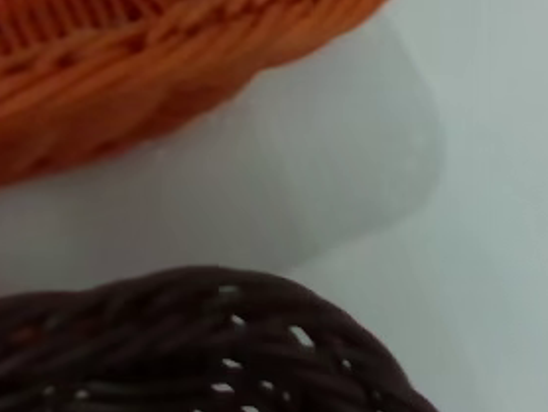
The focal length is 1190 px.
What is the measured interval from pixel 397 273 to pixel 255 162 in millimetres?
49

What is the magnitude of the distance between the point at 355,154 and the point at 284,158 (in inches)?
0.82

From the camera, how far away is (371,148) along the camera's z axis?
13.30 inches

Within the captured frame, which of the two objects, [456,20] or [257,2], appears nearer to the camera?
[257,2]

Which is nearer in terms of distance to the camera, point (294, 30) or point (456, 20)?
point (294, 30)

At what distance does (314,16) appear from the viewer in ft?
0.78

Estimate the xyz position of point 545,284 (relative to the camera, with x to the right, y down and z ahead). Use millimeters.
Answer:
(75, 22, 329)

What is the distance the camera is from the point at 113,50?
0.22 metres

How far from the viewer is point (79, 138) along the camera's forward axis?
0.905 ft

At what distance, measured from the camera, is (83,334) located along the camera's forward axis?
0.662 feet

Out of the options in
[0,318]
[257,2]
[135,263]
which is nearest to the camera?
[0,318]

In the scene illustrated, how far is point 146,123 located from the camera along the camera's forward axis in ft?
0.93

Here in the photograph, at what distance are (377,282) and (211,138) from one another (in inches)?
2.37

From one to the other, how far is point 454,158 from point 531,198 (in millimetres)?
25

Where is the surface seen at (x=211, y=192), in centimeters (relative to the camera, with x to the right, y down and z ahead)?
(-1.7, -0.4, 32.0)

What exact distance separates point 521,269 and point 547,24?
0.09 meters

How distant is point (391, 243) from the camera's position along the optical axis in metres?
0.32

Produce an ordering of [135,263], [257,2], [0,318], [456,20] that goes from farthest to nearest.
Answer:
[456,20] > [135,263] > [257,2] > [0,318]

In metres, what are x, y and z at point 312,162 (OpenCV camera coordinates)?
(0.011, -0.012, 0.331)

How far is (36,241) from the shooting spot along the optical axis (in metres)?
0.30

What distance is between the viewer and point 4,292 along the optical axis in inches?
11.62

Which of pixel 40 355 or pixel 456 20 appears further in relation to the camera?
pixel 456 20

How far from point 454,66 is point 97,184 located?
116 mm
